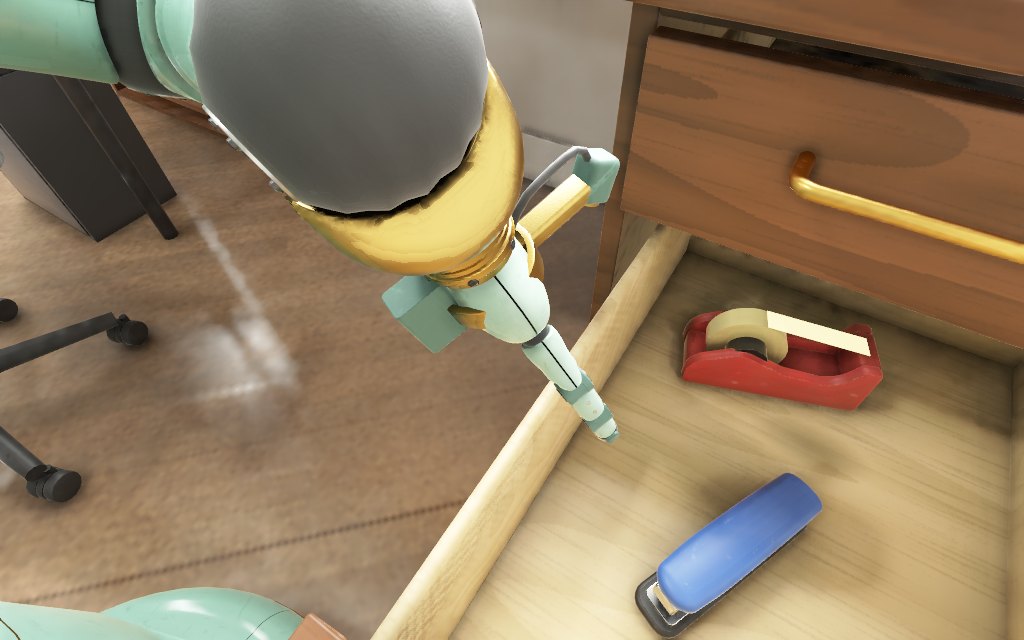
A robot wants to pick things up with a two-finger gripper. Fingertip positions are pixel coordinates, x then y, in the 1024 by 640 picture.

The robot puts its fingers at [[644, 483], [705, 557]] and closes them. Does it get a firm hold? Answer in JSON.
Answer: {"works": false, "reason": "finger_hits_object"}

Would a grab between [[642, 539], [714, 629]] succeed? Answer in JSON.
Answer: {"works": false, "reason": "off_balance"}

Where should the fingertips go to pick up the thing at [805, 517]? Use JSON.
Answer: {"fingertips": [[703, 510], [768, 583]]}

